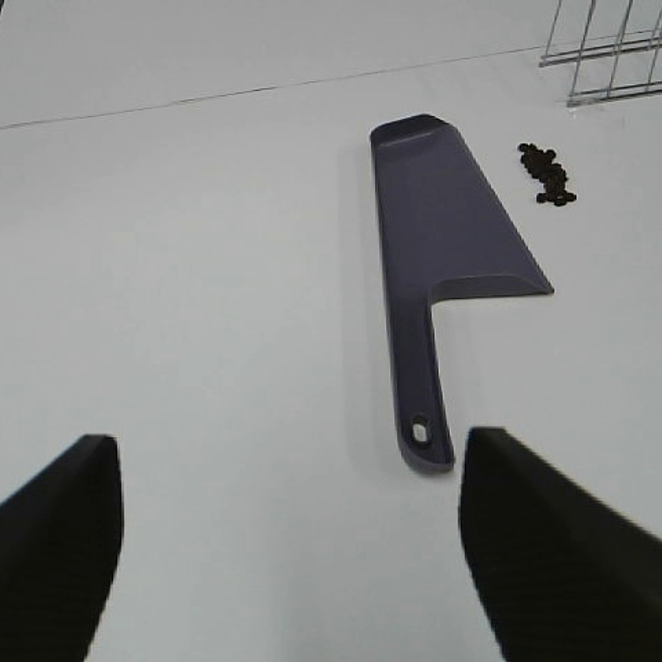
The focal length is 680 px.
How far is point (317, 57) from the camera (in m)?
0.675
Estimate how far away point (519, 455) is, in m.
0.105
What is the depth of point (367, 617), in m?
0.334
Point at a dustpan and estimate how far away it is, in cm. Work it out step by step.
Location: (442, 235)
Opposite edges: (386, 298), (549, 283)
Span in the image = √((549 - 386)² + (298 - 283)²) = 164 px
Actual span ≈ 10.9 cm
Distance from the camera = focal length × actual span / span in the image = 680 × 10.9 / 164 = 45.2 cm
